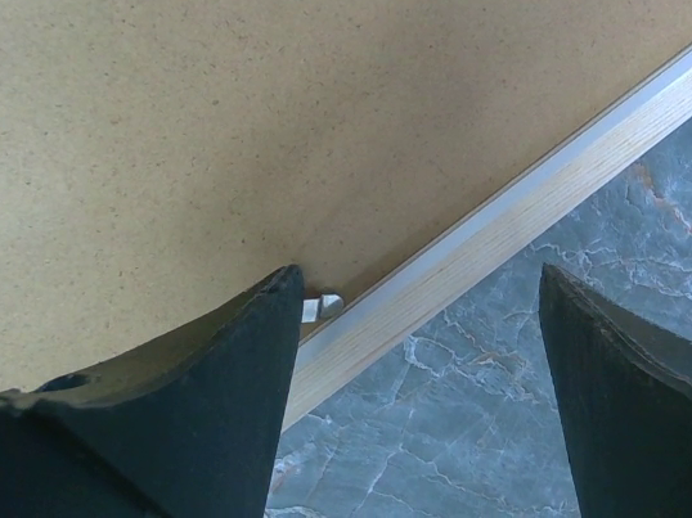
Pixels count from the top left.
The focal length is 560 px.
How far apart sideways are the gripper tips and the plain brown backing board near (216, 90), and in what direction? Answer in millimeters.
Left by 48 millimeters
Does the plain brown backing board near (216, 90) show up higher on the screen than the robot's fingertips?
Yes
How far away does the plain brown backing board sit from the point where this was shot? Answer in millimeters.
131 millimeters
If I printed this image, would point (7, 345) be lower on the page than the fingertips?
Yes
